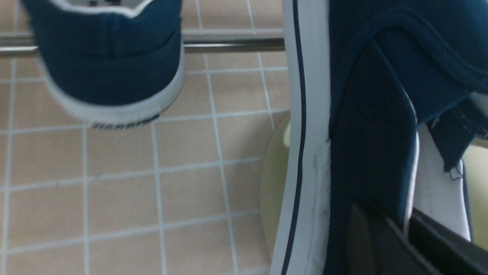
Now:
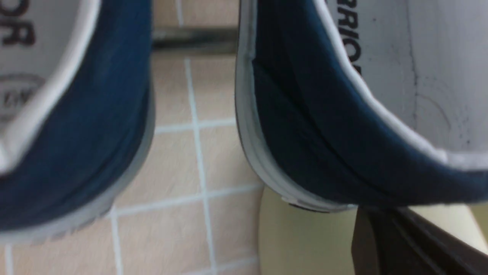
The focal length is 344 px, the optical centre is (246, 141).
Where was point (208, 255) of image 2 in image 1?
[224, 205]
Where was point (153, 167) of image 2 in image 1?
[184, 141]
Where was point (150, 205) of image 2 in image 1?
[182, 167]
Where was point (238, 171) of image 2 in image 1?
[246, 147]
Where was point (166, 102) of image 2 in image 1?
[194, 99]
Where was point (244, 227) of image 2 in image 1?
[250, 187]
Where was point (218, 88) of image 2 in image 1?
[230, 91]
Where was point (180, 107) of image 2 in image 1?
[204, 103]
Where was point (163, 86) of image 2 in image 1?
[192, 89]
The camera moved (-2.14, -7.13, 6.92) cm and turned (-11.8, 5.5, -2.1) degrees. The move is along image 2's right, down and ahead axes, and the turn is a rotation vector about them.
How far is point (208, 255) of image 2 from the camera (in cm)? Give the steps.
Match in image 1: (224, 205)
Lens distortion: small
Without the rotation = (224, 205) rotated by (11.8, -5.5, 2.1) degrees = (190, 132)
Parallax in y = 132 − 255 = -123 px
Pixels from centre = 132 − 141 = -9 px
Depth = (focal length × move down − pixels from centre × move ahead) / parallax = (344 × (-7.13) − (-9) × 6.92) / (-123) = (-2452.72 − (-62.28)) / (-123) = -2390.44 / (-123) = 19.4 cm
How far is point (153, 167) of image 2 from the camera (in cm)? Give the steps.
Match in image 1: (184, 141)
Lens distortion: small
Without the rotation = (184, 141) rotated by (11.8, -5.5, 2.1) degrees = (149, 65)
Parallax in y = 65 − 167 = -102 px
Pixels from centre = 65 − 141 = -76 px
Depth = (focal length × move down − pixels from centre × move ahead) / parallax = (344 × (-7.13) − (-76) × 6.92) / (-102) = (-2452.72 − (-525.92)) / (-102) = -1926.8 / (-102) = 18.9 cm
